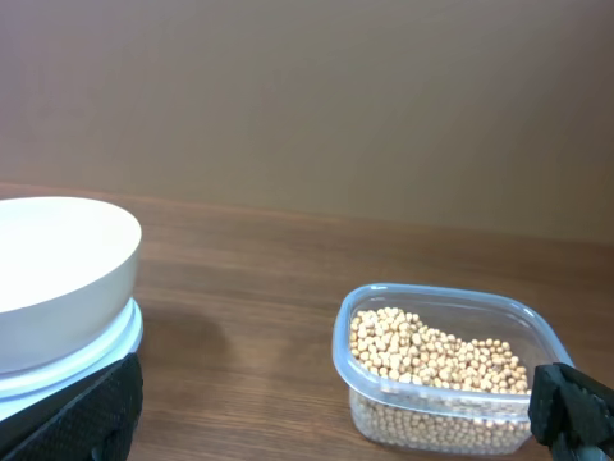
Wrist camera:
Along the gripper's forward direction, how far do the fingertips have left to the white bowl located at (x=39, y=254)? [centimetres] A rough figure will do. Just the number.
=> 24
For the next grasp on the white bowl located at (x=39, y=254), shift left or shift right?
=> left
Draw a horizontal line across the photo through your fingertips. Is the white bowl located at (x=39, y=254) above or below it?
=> above
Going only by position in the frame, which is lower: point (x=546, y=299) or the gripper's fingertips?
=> the gripper's fingertips
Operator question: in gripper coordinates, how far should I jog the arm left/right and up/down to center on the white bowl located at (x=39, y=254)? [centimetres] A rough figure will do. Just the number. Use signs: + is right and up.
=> [-26, -9]
